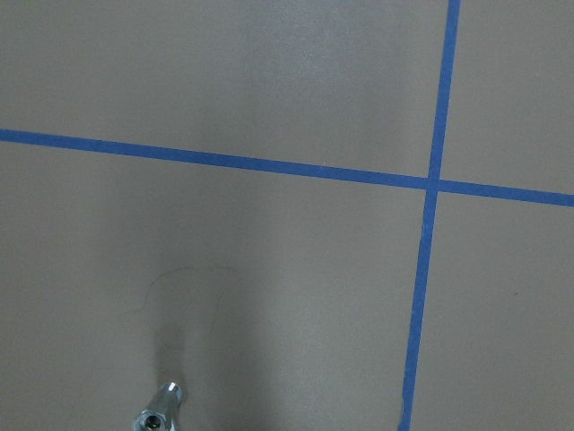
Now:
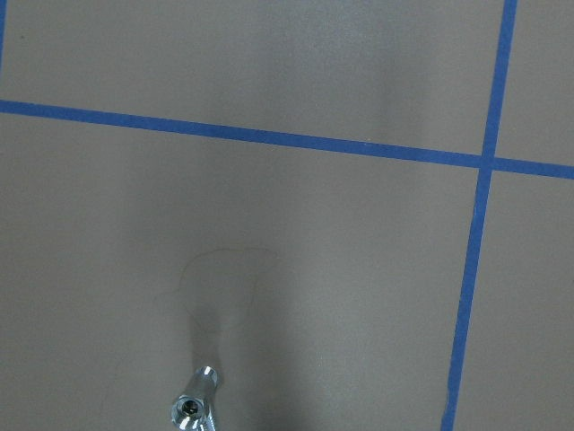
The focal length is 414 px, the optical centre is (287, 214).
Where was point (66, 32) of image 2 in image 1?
[37, 62]
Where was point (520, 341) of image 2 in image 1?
[468, 351]
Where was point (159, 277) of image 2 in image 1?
[124, 295]
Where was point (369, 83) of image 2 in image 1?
[324, 112]
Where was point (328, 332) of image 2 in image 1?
[288, 346]
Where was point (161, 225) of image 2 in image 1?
[127, 245]
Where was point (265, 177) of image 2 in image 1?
[227, 198]
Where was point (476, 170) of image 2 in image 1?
[423, 191]
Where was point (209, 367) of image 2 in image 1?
[173, 383]
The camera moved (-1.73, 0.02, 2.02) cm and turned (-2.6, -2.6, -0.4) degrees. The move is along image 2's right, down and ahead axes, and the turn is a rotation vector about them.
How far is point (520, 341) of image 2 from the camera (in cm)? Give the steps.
In image 1: (468, 351)
Lens distortion: small
Without the rotation = (468, 351) rotated by (2.6, 2.6, 0.4) degrees = (487, 334)
Shift in x = 487 - 520 = -33 px
Pixels from centre = 487 - 287 = 200 px
Depth = (focal length · move right - pixels from centre · move ahead) / shift = (414 · (-1.73) - 200 · 2.02) / (-33) = (-716.22 - 404) / (-33) = -1120.22 / (-33) = 33.9 cm
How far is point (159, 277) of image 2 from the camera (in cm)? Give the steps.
In image 1: (124, 295)
Lens distortion: small
Without the rotation = (124, 295) rotated by (2.6, 2.6, 0.4) degrees = (146, 273)
Shift in x = 146 - 159 = -13 px
Pixels from centre = 146 - 287 = -141 px
Depth = (focal length · move right - pixels from centre · move ahead) / shift = (414 · (-1.73) - (-141) · 2.02) / (-13) = (-716.22 - (-284.82)) / (-13) = -431.4 / (-13) = 33.2 cm
